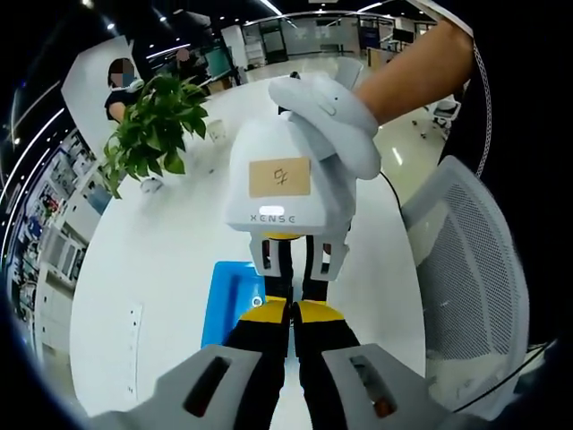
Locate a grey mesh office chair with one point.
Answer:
(474, 268)

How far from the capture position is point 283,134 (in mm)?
76

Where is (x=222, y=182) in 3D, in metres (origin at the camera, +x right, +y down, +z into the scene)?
(-0.187, -0.092, 0.492)

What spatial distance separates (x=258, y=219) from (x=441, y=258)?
37.2 centimetres

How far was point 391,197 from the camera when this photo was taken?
367mm

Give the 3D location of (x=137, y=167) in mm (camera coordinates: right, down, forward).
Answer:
(-396, -125, 359)

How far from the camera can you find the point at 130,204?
0.553 meters

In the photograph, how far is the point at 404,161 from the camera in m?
1.448

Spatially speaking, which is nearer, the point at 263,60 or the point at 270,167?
the point at 270,167

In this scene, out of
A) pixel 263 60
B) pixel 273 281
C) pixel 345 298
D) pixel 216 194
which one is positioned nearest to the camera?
pixel 273 281

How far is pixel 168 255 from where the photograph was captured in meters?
0.377

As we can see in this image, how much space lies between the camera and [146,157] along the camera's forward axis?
1.224 ft

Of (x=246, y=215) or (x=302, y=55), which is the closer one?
(x=246, y=215)

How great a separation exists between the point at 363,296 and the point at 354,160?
26.4 centimetres

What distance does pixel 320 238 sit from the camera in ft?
0.474

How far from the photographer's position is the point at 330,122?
6.5 cm

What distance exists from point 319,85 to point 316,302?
0.160 m

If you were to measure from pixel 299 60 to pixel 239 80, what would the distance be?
4722mm
